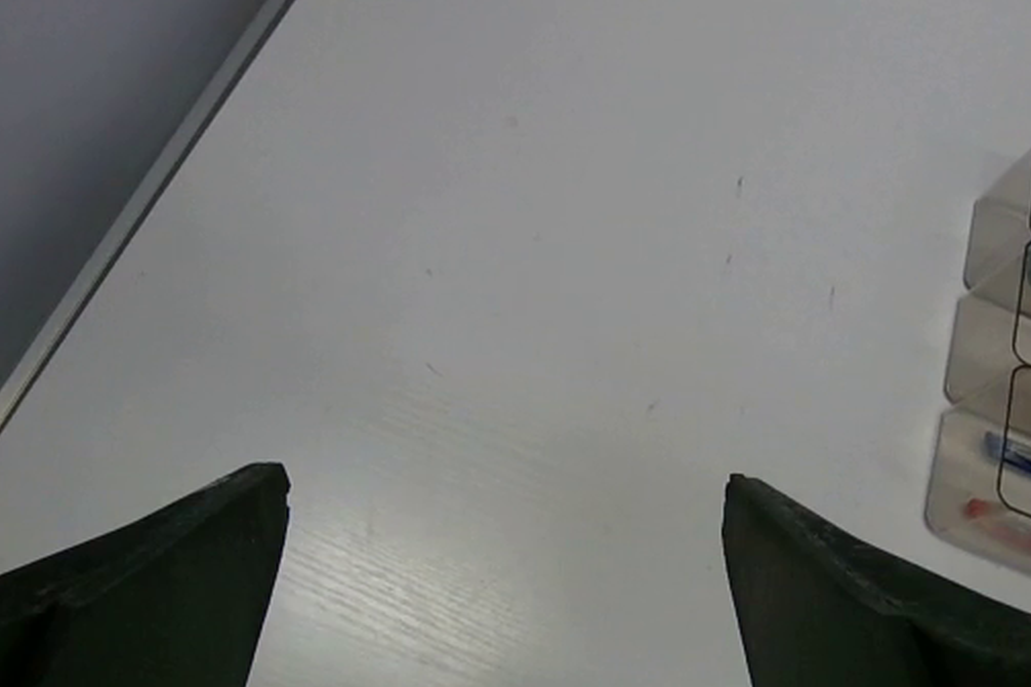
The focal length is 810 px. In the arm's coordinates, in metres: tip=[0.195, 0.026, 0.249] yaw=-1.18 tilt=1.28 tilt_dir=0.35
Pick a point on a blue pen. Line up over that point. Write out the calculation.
Blue pen: at (1021, 458)
Spot straight below the gripper: (448, 632)
Error right in the image ~ 0.305 m
Error up in the image ~ 0.097 m
Image right, in the arm's axes = (cos(yaw), sin(yaw)) = (cos(-1.18), sin(-1.18)) = (0.381, -0.925)
Image up, in the arm's axes = (-sin(yaw), cos(yaw)) = (0.925, 0.381)
Move = error right * image right + error up * image up = 0.305 * (0.381, -0.925) + 0.097 * (0.925, 0.381) = (0.206, -0.245) m
Target = tip + move = (0.195, 0.026) + (0.206, -0.245) = (0.401, -0.219) m
Distance to move = sqrt(0.206**2 + (-0.245)**2) = 0.320 m
Lined up already (within 0.02 m)? 0.320 >= 0.02, so no
